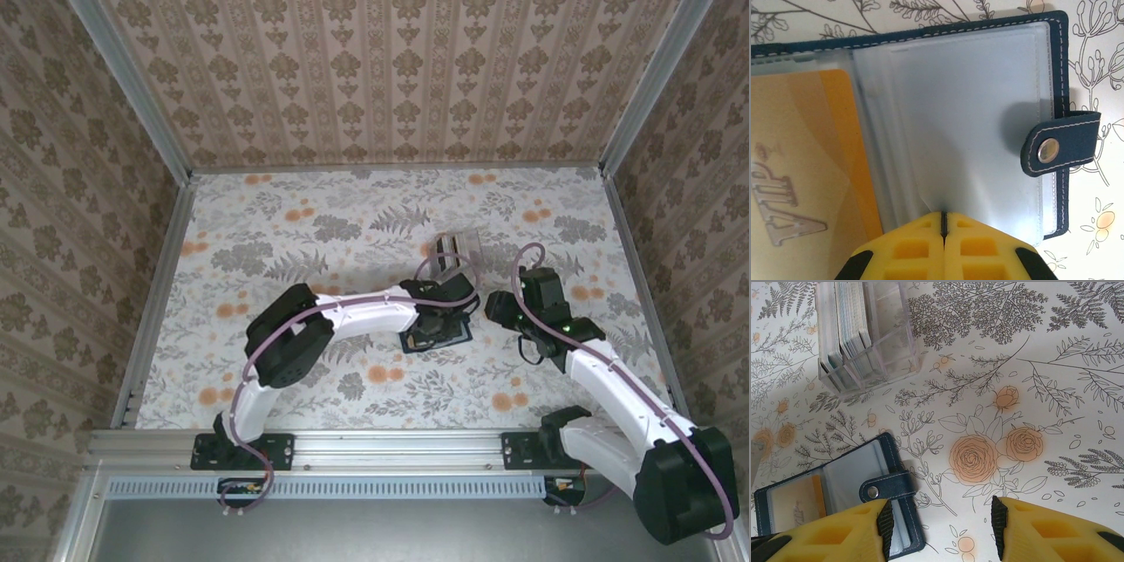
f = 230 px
**Which sits in front relative to the camera, the open navy wallet seen at x=1058, y=88 or the gold card seen at x=838, y=151?**
Between the open navy wallet seen at x=1058, y=88 and the gold card seen at x=838, y=151, the one that comes first in depth is the gold card.

**What is the depth value of pixel x=959, y=83?**
As far as I can tell, pixel x=959, y=83 is 87 mm from the camera.

**What depth does the camera see pixel x=930, y=105 at?**
The camera is separated from pixel x=930, y=105 by 87 mm.

**How far from the open navy wallet seen at x=1058, y=88 is the gold card seen at x=838, y=151?**
Going straight from the gold card seen at x=838, y=151 to the open navy wallet seen at x=1058, y=88 covers 90 mm.

**Tell me the distance from the viewpoint to pixel x=969, y=32.**
The depth of pixel x=969, y=32 is 84 mm.

**checking depth order, pixel x=1092, y=221 or pixel x=969, y=25 nearer the camera?**
Measured from the camera, the closer of pixel x=1092, y=221 and pixel x=969, y=25 is pixel x=969, y=25.

**Estimate, in the real 3D scene, the distance from pixel x=930, y=105 to pixel x=969, y=25.**
As the crow flies, pixel x=930, y=105 to pixel x=969, y=25 is 33 mm.

